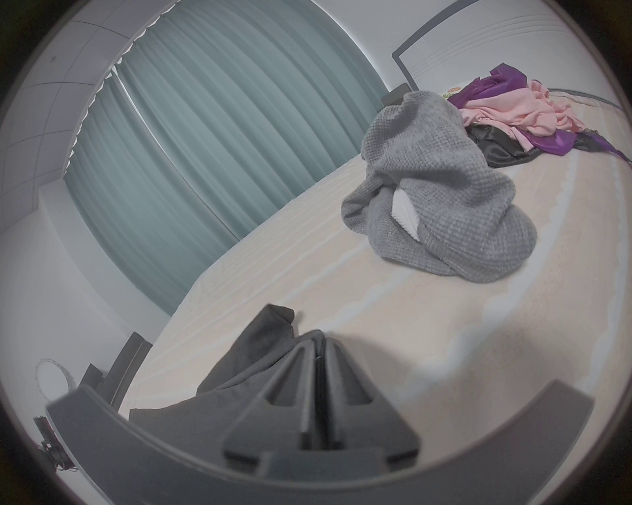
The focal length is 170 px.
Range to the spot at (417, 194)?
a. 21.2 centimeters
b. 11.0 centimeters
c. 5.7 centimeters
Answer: b
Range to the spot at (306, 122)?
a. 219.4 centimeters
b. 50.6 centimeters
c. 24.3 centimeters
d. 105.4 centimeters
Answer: d
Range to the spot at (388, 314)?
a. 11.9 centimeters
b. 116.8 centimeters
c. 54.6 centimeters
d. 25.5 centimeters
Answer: a
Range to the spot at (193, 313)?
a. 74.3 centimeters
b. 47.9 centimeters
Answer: b
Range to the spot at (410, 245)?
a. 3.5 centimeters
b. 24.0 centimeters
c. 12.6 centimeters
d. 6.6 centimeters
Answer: c
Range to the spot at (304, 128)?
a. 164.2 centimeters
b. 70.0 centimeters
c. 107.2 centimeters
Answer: c
